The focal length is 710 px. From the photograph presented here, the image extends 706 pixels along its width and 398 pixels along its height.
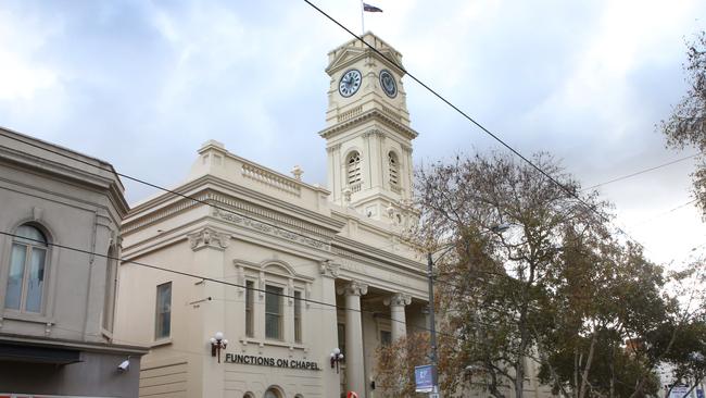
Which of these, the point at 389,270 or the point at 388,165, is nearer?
the point at 389,270

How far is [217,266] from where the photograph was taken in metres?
24.0

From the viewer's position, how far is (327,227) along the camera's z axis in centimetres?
2886

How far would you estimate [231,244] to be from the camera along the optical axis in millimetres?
24844

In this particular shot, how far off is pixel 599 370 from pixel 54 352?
2411 cm

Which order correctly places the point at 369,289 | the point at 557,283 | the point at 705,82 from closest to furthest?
the point at 705,82 → the point at 557,283 → the point at 369,289

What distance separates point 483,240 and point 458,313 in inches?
128

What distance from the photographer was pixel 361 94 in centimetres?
4725

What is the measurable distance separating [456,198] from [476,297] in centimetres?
354

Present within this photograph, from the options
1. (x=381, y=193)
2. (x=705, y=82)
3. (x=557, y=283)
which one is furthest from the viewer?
(x=381, y=193)

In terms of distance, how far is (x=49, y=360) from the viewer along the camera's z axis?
15.8 meters

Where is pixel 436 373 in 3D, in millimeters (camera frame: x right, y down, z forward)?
(2300, 4825, 19734)

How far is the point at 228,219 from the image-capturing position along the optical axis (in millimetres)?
24828

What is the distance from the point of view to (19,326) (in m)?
16.3

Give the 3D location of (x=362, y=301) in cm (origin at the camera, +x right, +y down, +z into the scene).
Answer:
(46, 508, 3531)

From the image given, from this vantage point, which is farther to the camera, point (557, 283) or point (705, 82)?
point (557, 283)

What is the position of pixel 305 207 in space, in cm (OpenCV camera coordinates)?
(-187, 32, 2825)

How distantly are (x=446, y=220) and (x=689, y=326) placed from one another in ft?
44.9

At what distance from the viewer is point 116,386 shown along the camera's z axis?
708 inches

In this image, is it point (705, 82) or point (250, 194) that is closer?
point (705, 82)

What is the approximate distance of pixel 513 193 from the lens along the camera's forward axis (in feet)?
79.8

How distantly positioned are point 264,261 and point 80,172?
351 inches

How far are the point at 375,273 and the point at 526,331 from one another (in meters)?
9.60
